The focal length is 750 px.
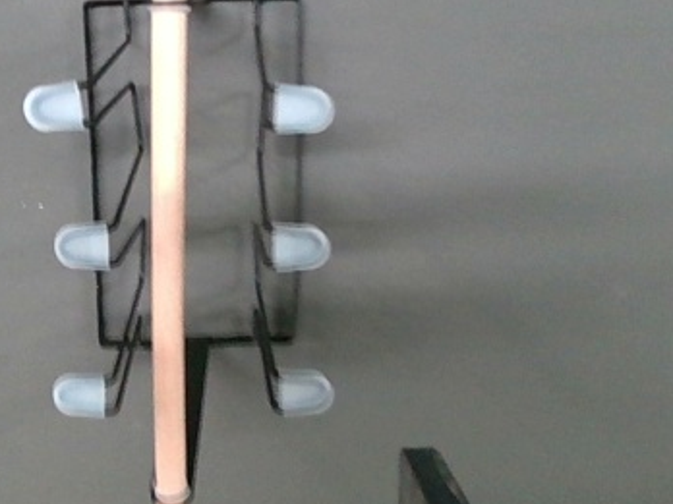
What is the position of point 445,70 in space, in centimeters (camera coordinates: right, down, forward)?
(6.6, -11.3, 47.3)

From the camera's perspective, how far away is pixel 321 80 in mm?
465

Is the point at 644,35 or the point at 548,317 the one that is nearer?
the point at 644,35

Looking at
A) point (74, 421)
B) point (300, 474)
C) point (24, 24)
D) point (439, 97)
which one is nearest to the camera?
point (24, 24)

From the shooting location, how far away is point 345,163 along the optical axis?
48.3 cm

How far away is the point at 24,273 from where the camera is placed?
1.560 feet

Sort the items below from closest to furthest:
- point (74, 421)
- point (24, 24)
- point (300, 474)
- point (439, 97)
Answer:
point (24, 24) < point (439, 97) < point (74, 421) < point (300, 474)

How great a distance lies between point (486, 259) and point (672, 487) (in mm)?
230

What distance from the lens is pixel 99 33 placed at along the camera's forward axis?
0.438m

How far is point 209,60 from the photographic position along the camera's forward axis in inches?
17.82

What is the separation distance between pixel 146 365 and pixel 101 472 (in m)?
0.090

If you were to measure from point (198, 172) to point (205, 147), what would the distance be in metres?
0.017

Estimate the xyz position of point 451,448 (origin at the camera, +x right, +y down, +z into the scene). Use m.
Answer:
(0.079, 0.139, 0.556)

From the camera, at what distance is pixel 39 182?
0.460 metres

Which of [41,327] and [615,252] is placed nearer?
[41,327]

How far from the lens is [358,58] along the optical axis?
0.464 m

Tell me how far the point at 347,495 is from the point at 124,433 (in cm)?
16.7

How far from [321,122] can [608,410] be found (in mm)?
347

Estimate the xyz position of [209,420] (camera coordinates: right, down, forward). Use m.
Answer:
(-0.090, 0.118, 0.525)

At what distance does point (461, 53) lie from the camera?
471 mm

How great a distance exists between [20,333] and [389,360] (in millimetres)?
253

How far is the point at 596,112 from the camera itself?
1.621ft
